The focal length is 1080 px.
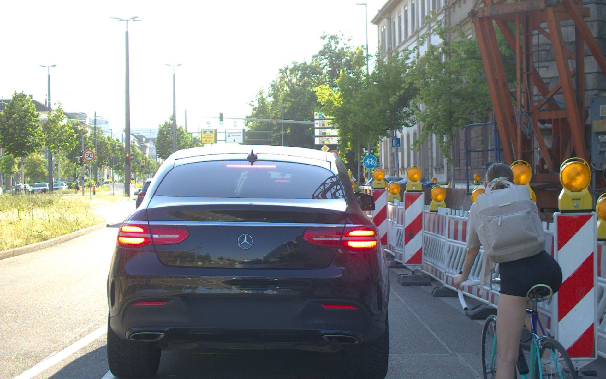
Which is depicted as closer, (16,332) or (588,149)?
(16,332)

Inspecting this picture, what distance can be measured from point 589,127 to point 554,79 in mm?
2767

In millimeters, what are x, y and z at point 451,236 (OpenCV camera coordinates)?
(2091, 695, 15068)

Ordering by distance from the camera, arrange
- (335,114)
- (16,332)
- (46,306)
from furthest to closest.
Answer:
1. (335,114)
2. (46,306)
3. (16,332)

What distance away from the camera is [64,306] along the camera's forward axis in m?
12.1

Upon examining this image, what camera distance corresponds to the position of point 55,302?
12579mm

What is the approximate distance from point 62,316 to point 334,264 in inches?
202

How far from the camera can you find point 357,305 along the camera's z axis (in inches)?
277

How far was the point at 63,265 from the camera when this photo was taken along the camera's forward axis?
696 inches

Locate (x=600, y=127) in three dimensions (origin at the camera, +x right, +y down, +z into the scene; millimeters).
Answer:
(4175, -803, 15063)

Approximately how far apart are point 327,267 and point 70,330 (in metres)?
4.16

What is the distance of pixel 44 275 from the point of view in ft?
51.8

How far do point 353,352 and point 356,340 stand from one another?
1.96 feet

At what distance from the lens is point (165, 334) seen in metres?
6.97

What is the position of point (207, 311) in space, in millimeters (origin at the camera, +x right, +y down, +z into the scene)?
(-579, 779, 6736)

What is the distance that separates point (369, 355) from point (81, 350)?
2.85m

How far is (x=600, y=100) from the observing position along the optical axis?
17.0 m

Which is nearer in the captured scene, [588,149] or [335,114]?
[588,149]

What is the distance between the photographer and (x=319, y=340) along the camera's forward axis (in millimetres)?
6981

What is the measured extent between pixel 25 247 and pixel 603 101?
437 inches

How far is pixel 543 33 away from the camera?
15.5 m

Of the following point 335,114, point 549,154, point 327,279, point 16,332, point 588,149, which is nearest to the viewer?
point 327,279
